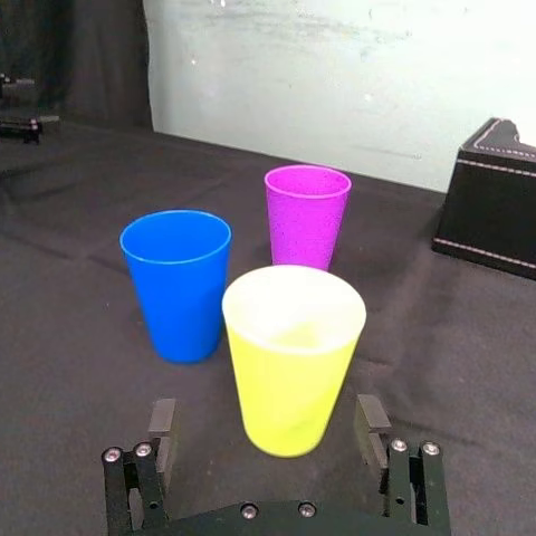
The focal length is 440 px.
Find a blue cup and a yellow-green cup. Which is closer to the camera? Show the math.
Blue cup: at (175, 250), depth ≈ 29.1 cm
Yellow-green cup: at (295, 318), depth ≈ 22.8 cm
Comparison: 22.8 < 29.1
Closer to the camera: yellow-green cup
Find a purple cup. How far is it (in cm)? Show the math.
Location: (313, 228)
Opposite edges: (269, 211), (341, 220)
Span in the image = sqrt((341 - 269)^2 + (220 - 211)^2) = 73 px
Real span ≈ 5.3 cm
Distance = focal length * real span / span in the image = 440 * 5.3 / 73 = 31.9 cm
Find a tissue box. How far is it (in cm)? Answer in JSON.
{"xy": [516, 217], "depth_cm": 34.6}
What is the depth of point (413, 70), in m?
0.703
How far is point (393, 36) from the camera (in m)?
0.699
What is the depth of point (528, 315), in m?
0.321
